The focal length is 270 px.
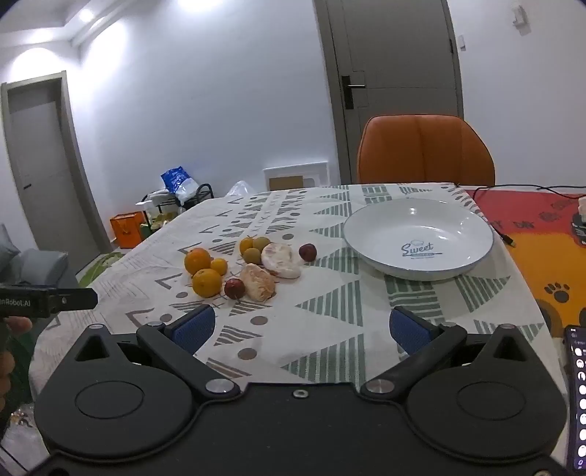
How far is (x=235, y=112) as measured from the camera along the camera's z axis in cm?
175.9

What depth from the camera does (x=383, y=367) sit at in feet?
0.673

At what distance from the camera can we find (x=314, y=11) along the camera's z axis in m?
1.318

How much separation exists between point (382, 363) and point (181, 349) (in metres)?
0.187

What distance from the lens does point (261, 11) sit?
53.75 inches

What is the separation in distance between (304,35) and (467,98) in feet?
3.683

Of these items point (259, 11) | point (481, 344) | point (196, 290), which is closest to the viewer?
point (481, 344)

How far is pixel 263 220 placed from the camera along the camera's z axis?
53.0cm

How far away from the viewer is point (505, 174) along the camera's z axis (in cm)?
105.8

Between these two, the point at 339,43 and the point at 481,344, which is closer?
the point at 481,344

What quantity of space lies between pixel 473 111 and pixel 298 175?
4.136 ft

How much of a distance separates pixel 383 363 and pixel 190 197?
6.571 ft

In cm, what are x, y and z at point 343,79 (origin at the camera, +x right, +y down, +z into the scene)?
(27.3, -104.3, 152.3)

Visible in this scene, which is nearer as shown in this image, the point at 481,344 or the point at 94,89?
the point at 481,344

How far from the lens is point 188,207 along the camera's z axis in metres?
2.039

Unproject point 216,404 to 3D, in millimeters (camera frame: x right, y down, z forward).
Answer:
(-18, 35, 50)

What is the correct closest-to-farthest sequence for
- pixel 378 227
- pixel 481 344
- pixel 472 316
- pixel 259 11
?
1. pixel 481 344
2. pixel 472 316
3. pixel 378 227
4. pixel 259 11

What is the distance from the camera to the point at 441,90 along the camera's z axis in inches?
55.43

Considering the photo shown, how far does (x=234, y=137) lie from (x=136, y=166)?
3.456 ft

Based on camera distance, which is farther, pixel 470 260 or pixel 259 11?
pixel 259 11

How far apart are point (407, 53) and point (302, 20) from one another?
71.8cm

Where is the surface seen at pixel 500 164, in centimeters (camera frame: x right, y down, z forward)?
(102.9, -39.8, 109.2)

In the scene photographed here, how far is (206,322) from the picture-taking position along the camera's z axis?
120mm
